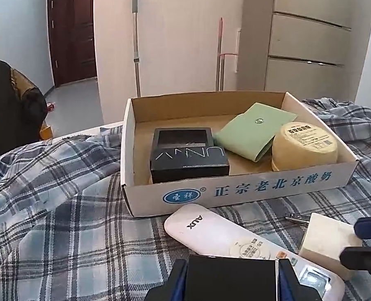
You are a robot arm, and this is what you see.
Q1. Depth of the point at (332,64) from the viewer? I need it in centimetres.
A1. Around 125.1 centimetres.

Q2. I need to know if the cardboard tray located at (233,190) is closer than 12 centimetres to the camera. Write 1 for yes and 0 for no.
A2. 0

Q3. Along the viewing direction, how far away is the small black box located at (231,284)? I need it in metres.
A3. Roughly 0.091 metres.

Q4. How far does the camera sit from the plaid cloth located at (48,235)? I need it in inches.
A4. Around 7.4 inches.

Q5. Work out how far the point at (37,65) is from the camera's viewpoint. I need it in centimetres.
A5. Estimated at 310.7 centimetres.

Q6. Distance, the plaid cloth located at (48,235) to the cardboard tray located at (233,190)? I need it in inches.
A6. approx 6.6 inches

